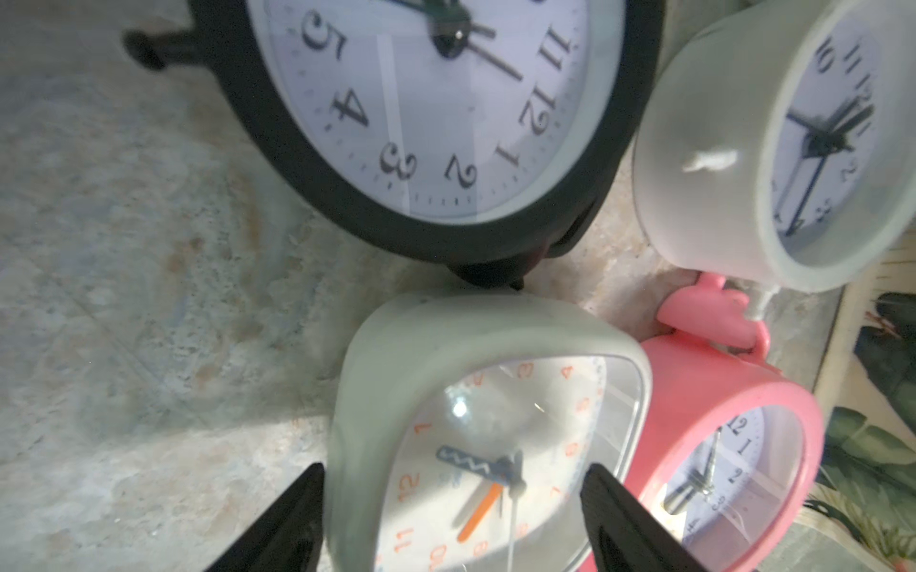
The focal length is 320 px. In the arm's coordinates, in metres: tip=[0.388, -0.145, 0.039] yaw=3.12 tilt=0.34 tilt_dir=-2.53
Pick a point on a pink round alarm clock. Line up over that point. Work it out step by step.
Pink round alarm clock: pixel (723, 469)
Going straight down, the gripper lands at: (431, 412)
Gap right in the image ≈ 0.133 m
Gap up in the image ≈ -0.040 m
Image right, in the arm's axes = (cos(yaw), sin(yaw)) = (cos(3.12), sin(3.12)) = (-1.000, 0.022)
Image up, in the arm's axes = (-sin(yaw), cos(yaw)) = (-0.022, -1.000)
Move = gap right × image right + gap up × image up = 0.133 × (-1.000, 0.022) + (-0.040) × (-0.022, -1.000) = (-0.132, 0.043) m
New position = tip + move = (0.388, -0.145) + (-0.132, 0.043) = (0.256, -0.102) m
Distance to move = √((-0.132)² + 0.043²) = 0.139 m
Lined up already (within 0.02 m)? 0.139 ≥ 0.02, so no
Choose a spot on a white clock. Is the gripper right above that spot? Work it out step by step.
White clock: pixel (736, 205)
Going straight down, the gripper lands at: (431, 412)
Gap right in the image ≈ 0.091 m
Gap up in the image ≈ 0.071 m
Image right, in the arm's axes = (cos(yaw), sin(yaw)) = (cos(3.12), sin(3.12)) = (-1.000, 0.022)
Image up, in the arm's axes = (-sin(yaw), cos(yaw)) = (-0.022, -1.000)
Move = gap right × image right + gap up × image up = 0.091 × (-1.000, 0.022) + 0.071 × (-0.022, -1.000) = (-0.093, -0.069) m
New position = tip + move = (0.388, -0.145) + (-0.093, -0.069) = (0.295, -0.214) m
Distance to move = √((-0.093)² + (-0.069)²) = 0.116 m
Lined up (within 0.02 m)? 0.116 ≥ 0.02, so no
